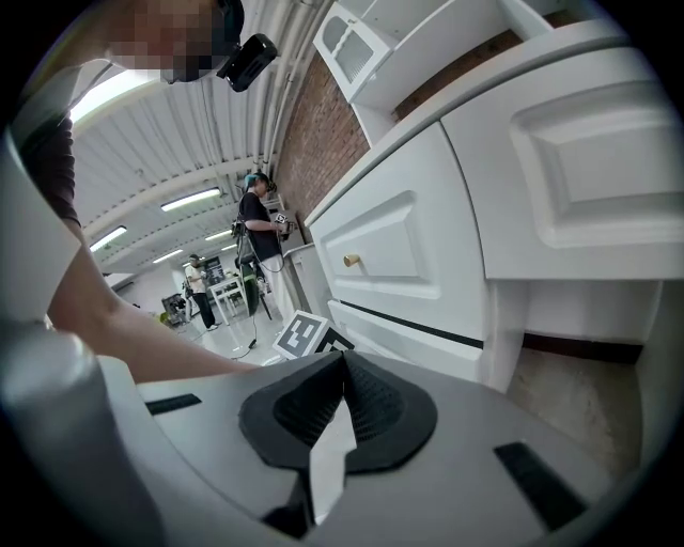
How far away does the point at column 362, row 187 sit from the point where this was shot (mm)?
about 207 mm
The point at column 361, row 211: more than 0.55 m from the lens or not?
nope
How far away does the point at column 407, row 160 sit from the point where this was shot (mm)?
about 138 mm
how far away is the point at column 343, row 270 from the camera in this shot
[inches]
about 13.8 in
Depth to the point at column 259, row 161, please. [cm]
about 239.7 cm
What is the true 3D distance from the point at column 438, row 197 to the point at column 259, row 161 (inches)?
about 133.1 in
